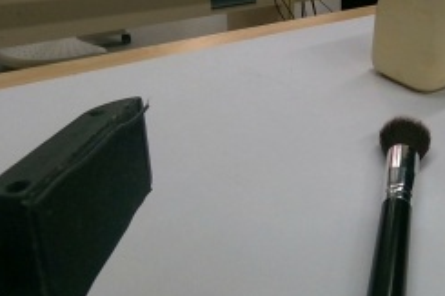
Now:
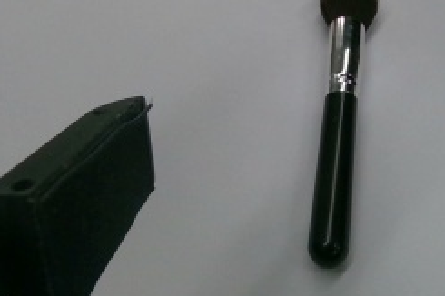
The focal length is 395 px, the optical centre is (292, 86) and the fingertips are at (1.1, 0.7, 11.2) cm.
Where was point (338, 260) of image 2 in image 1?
out of view
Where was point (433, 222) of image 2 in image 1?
out of view
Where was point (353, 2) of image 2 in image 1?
[410, 134]
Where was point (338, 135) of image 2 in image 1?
[395, 231]
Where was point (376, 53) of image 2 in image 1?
[428, 182]
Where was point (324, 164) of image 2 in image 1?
[381, 254]
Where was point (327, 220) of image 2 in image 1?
out of view
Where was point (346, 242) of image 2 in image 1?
out of view
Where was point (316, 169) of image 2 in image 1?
[372, 260]
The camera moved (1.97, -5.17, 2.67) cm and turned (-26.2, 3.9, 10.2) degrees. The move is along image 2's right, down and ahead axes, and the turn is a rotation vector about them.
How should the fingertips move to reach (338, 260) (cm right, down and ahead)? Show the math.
Same point in image 1: out of view, so can't triangulate
Depth ≈ 15.2 cm
Right of the camera = (x - centre x) * depth / focal length = (338 - 292) * 15.2 / 395 = 1.8 cm
Down from the camera = (y - centre y) * depth / focal length = (260 - 86) * 15.2 / 395 = 6.7 cm
From the fingertips = (right, down, depth) - fingertips = (1.8, 6.7, 15.2) - (1.1, 0.7, 11.2) = (0.7, 6.0, 4.0) cm
Between the fingers? no
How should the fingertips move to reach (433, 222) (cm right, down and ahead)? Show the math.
Same point in image 1: out of view, so can't triangulate
Depth ≈ 16.5 cm
Right of the camera = (x - centre x) * depth / focal length = (433 - 292) * 16.5 / 395 = 5.9 cm
Down from the camera = (y - centre y) * depth / focal length = (222 - 86) * 16.5 / 395 = 5.7 cm
From the fingertips = (right, down, depth) - fingertips = (5.9, 5.7, 16.5) - (1.1, 0.7, 11.2) = (4.8, 5.0, 5.3) cm
Between the fingers? no
